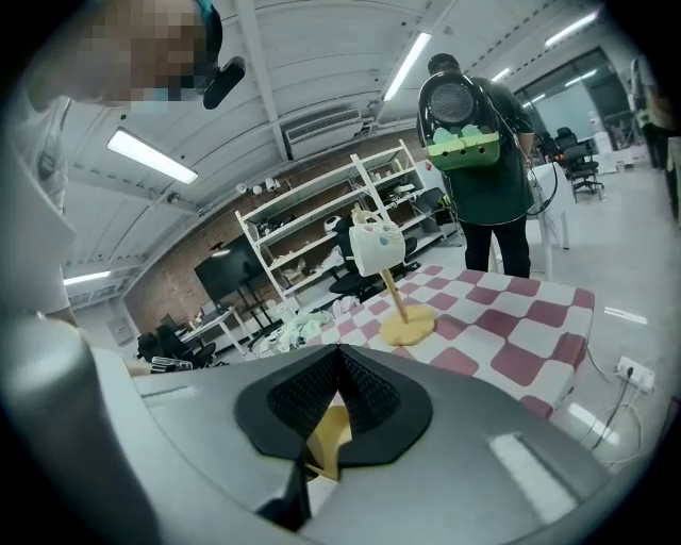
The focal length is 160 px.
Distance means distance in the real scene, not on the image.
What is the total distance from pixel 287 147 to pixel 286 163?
0.30m

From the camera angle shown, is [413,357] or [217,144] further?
[217,144]

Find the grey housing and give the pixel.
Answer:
(512, 448)

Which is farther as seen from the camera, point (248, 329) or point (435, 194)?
point (248, 329)

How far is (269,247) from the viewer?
2.69 m

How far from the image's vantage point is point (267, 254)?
264.7cm

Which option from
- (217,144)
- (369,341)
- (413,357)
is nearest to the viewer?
(413,357)

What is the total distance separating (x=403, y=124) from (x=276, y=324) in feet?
15.59

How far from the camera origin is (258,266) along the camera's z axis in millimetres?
2400

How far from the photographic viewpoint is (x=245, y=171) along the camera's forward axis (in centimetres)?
242.7

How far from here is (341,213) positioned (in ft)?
9.23

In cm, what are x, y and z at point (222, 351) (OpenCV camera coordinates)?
(-255.3, 180.8, 280.4)

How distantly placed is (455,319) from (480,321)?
59 millimetres

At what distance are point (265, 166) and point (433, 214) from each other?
10.536 feet

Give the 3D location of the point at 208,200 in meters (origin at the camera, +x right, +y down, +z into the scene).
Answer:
(-2.596, -1.328, 2.487)

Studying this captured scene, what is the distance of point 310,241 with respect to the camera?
2771 millimetres

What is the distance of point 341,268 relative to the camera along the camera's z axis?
8.769 ft

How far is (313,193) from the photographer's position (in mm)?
2645
